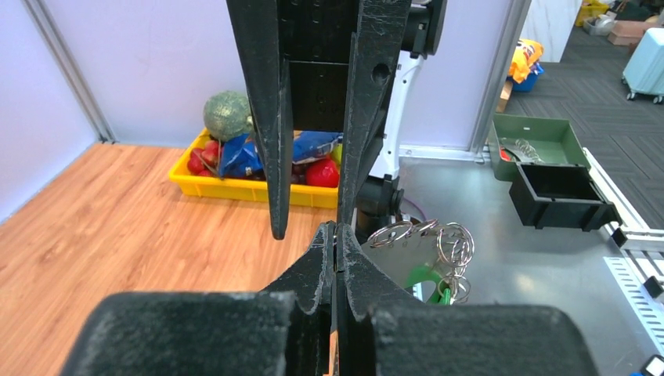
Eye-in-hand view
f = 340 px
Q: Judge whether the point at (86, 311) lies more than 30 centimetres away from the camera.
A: yes
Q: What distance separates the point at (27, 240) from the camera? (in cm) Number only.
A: 64.7
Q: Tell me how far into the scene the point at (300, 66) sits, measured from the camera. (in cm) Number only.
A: 17.6
